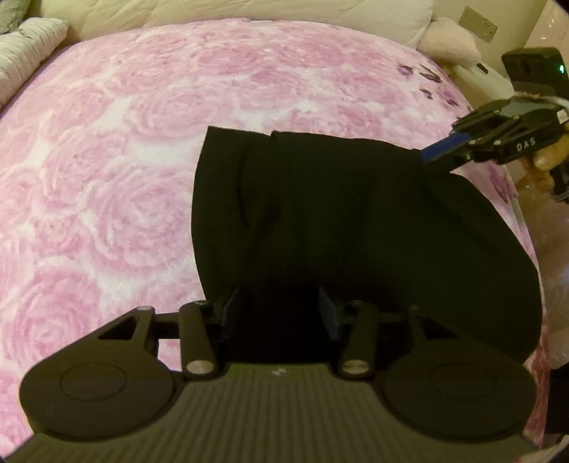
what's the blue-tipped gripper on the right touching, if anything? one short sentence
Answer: It is touching the edge of a black cloth.
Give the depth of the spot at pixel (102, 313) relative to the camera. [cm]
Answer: 20.0 centimeters.
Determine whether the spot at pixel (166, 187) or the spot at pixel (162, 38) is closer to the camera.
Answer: The spot at pixel (166, 187).
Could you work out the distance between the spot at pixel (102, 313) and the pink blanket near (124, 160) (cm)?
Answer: 17.8 centimeters.
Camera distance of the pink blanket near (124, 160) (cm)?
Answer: 27.1 centimeters.
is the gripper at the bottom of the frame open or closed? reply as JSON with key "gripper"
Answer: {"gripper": "open"}
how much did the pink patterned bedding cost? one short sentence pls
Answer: I can't tell the bedding's price from the photo.
